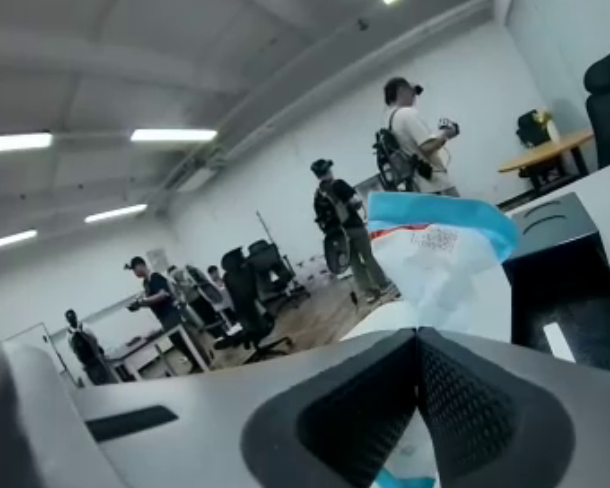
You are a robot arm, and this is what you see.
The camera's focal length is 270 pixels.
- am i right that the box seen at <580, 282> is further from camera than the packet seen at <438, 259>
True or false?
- true
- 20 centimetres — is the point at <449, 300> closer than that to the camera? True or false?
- true
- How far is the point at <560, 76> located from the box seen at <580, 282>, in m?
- It's about 2.952 metres.
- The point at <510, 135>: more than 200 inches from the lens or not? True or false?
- false
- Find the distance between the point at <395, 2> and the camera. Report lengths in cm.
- About 279.5 centimetres.
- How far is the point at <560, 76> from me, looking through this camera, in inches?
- About 59.5 inches from the camera.
